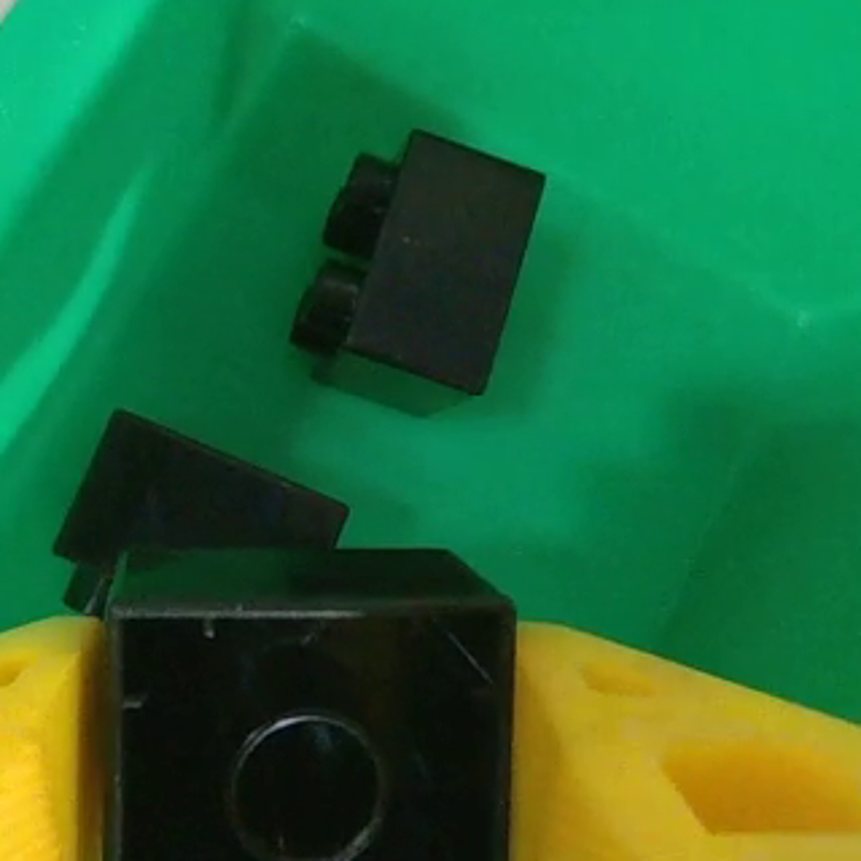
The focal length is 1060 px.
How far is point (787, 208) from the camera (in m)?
0.143
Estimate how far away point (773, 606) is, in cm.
13.9
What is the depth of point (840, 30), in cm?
10.9
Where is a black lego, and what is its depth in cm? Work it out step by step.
Position in the image: (310, 770)
Edge pixels: (108, 773), (509, 773)
Apparent span = 509 - 108 = 401 px
True span ≈ 3.1 cm
Distance = focal length · true span / apparent span = 1060 · 3.1 / 401 = 8.2 cm
